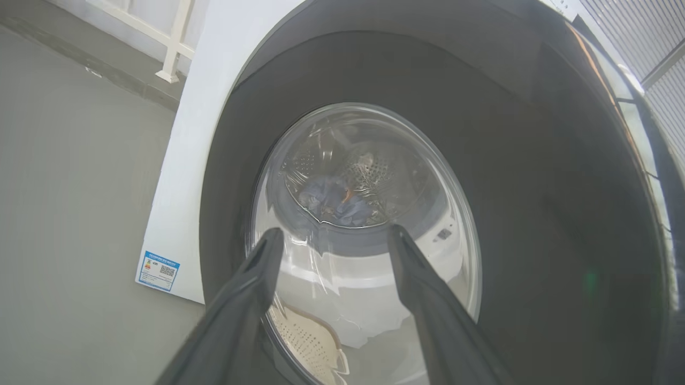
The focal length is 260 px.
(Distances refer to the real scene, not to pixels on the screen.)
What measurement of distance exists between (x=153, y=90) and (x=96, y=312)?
77.5 centimetres

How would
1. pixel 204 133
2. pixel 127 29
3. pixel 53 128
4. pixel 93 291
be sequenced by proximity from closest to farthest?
pixel 204 133, pixel 93 291, pixel 53 128, pixel 127 29

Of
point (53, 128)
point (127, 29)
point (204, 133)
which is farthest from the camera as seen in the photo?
point (127, 29)

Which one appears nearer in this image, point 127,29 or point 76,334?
point 76,334

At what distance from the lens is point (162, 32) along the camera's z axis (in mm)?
879

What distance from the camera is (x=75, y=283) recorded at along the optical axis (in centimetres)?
47.6

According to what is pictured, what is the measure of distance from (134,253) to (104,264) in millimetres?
59

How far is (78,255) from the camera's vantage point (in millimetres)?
511

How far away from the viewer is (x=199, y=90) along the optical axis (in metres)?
0.330

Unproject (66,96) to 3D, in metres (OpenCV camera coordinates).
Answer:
(-0.861, -0.279, 0.763)

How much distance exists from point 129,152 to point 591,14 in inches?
41.73

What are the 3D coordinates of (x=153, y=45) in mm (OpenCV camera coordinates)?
(-708, -528, 944)

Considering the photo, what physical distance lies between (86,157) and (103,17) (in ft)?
1.949

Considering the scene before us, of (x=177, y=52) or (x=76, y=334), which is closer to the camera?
(x=76, y=334)

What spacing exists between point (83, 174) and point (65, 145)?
0.120 metres

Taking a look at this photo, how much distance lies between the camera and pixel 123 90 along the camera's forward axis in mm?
911

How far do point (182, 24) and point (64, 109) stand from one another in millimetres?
445

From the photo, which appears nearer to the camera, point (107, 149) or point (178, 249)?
point (178, 249)

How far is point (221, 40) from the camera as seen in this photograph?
29.6 cm

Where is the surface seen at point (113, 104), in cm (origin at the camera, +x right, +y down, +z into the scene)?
(-77.5, -27.7, 84.9)

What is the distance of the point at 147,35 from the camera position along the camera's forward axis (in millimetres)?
880

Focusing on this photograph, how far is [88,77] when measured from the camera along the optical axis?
85.0cm

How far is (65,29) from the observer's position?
32.87 inches
